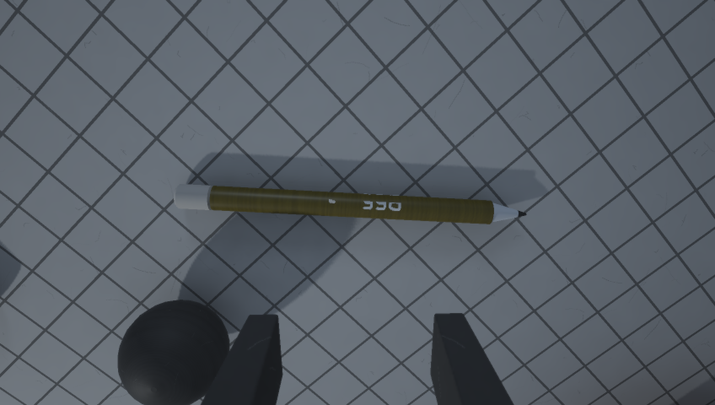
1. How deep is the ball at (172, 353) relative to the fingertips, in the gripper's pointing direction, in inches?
About 2.3 in
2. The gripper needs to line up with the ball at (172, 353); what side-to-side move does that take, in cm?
Left 6.8 cm
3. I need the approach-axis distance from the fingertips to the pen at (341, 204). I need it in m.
About 0.089 m
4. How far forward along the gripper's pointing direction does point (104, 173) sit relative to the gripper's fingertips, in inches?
About 3.9 in
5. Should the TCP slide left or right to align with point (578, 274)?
Right
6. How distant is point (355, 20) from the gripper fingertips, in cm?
About 12.2 cm
